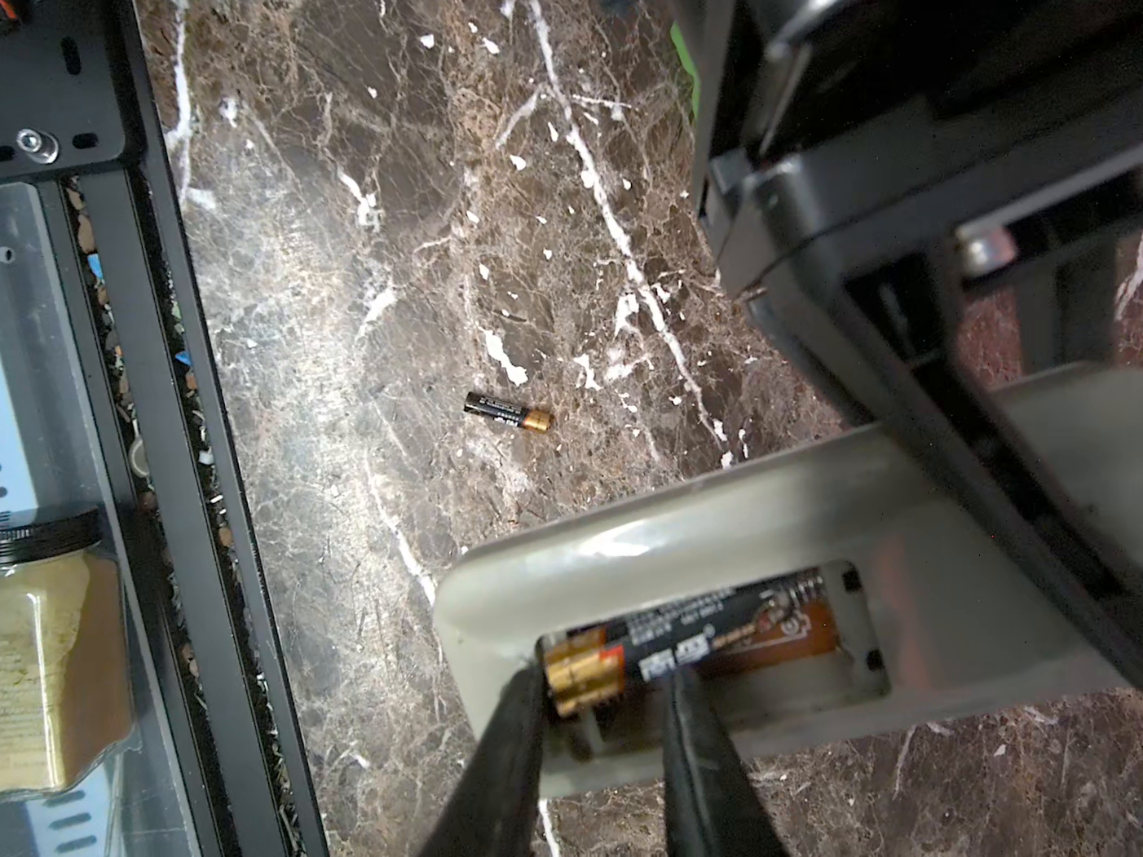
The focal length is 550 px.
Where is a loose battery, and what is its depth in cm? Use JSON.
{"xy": [508, 413], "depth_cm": 27.6}
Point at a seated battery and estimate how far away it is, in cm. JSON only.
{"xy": [677, 642], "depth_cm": 9.5}
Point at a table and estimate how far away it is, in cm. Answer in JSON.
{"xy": [416, 174], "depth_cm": 27.5}
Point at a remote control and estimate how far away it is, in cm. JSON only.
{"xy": [754, 523], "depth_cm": 9.2}
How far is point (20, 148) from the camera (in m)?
0.24
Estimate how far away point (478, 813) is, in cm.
6.3
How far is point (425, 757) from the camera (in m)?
0.29
